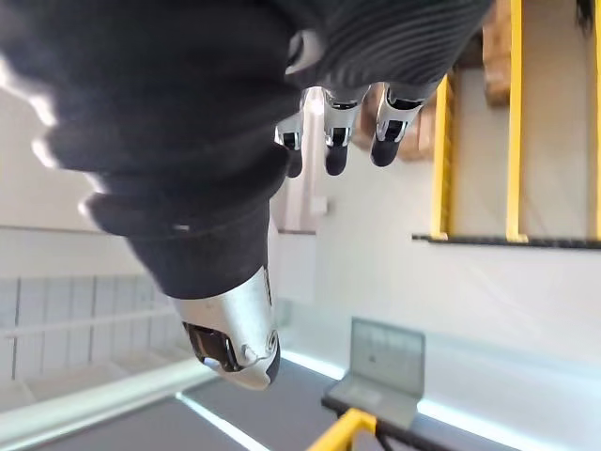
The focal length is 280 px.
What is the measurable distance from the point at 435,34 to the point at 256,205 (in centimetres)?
5.5

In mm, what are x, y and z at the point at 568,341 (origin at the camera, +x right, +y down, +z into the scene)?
(1653, 639, 1699)

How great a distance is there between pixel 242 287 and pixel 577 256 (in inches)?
90.95

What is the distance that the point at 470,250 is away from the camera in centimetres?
204.5

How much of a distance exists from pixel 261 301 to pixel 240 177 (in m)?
0.099

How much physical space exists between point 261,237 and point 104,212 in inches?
1.65

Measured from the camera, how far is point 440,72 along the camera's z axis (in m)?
0.078

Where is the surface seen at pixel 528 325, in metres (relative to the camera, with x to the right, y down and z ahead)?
(1.500, 0.577, 1.825)

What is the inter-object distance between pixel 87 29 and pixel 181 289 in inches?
2.65

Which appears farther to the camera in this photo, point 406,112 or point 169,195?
point 406,112

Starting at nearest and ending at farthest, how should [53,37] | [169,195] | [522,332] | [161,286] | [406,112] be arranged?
[53,37]
[169,195]
[161,286]
[406,112]
[522,332]

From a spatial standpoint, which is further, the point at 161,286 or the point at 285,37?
the point at 161,286

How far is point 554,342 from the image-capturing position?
5.712ft

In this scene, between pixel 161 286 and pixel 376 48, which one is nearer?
pixel 376 48

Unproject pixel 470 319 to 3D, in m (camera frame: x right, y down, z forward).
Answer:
(1.259, 0.600, 2.035)

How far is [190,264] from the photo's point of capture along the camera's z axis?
0.083 m

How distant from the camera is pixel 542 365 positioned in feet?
5.884

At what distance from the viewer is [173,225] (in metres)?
0.065

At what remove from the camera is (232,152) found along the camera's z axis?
6.1cm

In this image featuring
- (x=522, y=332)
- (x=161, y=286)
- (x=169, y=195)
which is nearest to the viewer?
(x=169, y=195)

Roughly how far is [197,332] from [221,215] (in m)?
0.118

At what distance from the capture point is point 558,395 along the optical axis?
5.737 feet

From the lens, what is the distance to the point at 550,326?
1.752m
